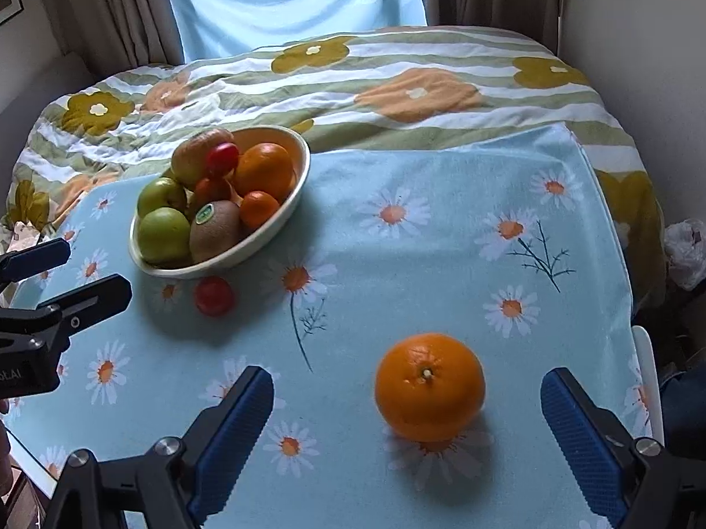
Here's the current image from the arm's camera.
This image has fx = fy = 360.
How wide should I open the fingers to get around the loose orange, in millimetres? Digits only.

59

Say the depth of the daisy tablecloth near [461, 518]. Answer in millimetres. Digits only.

166

